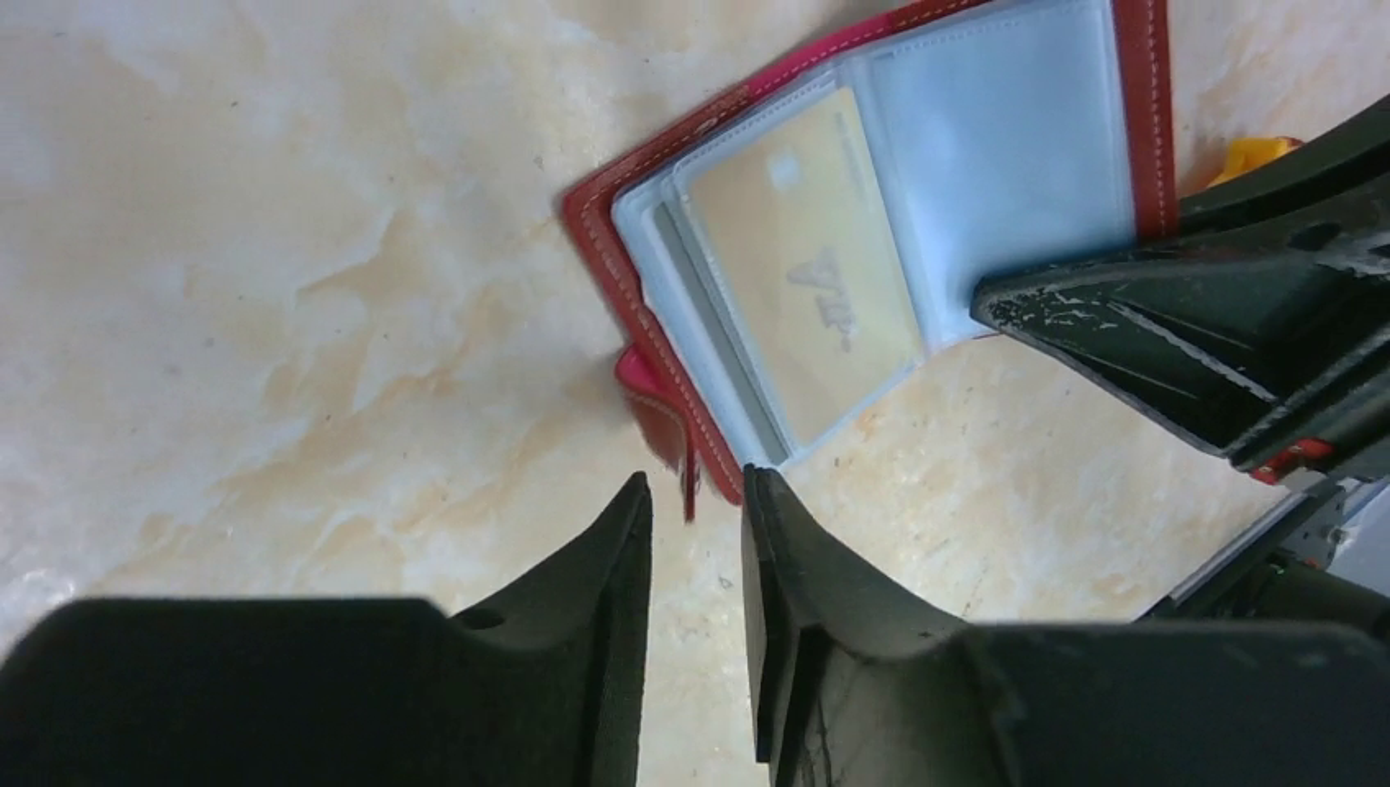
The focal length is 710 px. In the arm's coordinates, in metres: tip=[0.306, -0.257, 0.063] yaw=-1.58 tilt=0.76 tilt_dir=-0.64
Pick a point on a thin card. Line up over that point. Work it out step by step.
Thin card: pixel (784, 200)
Where the gripper would land: (615, 419)
Offset right in the picture ≈ 0.045 m
Offset up in the picture ≈ 0.057 m
Picture right, in the arm's axes = (cos(yaw), sin(yaw)) = (cos(-1.58), sin(-1.58)) = (-0.009, -1.000)
Picture up, in the arm's axes = (-sin(yaw), cos(yaw)) = (1.000, -0.009)
Move = offset right · picture right + offset up · picture up = 0.045 · (-0.009, -1.000) + 0.057 · (1.000, -0.009) = (0.057, -0.046) m
Target = tip + move = (0.306, -0.257) + (0.057, -0.046) = (0.363, -0.303) m
Length of the move = √(0.057² + (-0.046)²) = 0.073 m
Lined up to begin with (within 0.02 m)? 0.073 ≥ 0.02, so no
